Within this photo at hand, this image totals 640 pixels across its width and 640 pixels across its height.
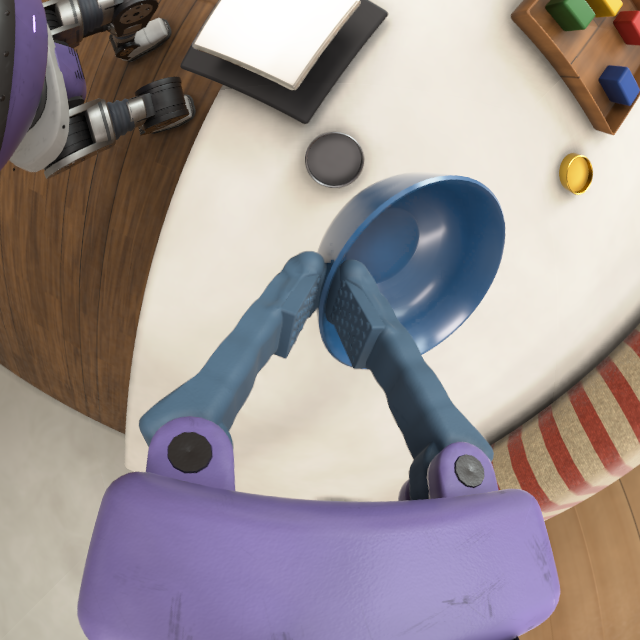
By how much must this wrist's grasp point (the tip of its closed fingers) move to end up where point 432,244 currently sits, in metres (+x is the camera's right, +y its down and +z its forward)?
(0.071, -0.032, 0.049)

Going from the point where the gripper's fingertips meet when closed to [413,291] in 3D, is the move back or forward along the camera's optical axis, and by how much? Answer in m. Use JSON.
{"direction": "forward", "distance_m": 0.067}

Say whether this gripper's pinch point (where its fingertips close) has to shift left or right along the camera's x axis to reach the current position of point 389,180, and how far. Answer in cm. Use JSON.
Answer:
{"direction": "right", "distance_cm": 2.8}

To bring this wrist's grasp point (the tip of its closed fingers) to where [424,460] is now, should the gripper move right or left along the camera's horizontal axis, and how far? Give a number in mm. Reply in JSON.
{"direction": "right", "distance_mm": 25}

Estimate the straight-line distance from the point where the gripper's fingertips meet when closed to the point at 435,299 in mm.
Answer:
100

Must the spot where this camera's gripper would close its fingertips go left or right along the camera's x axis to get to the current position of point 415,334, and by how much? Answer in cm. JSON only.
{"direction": "right", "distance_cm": 6.2}

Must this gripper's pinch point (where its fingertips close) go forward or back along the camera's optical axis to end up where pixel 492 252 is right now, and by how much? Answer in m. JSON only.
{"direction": "forward", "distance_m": 0.024}

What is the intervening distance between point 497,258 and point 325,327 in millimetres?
113

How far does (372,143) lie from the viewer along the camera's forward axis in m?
0.260

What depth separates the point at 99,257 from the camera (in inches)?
45.58

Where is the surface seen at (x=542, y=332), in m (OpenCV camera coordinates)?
(0.382, 0.021, 0.422)

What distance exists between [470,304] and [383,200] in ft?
0.369

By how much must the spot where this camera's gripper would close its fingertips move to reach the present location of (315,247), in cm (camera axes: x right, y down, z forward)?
(-0.7, -6.5, 20.0)

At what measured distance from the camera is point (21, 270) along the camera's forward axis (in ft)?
3.792

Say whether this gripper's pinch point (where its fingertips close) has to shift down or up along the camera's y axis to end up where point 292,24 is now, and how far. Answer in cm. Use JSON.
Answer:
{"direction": "up", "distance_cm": 19.8}

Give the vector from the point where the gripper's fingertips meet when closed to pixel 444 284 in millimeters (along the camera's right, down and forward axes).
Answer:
(83, -7, 59)

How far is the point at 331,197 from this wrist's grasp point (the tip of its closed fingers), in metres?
0.197

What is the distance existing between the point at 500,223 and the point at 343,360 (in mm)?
115

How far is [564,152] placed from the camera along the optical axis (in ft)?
0.783

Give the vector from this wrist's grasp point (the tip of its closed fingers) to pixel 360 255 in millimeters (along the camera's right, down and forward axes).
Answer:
(21, -21, 39)
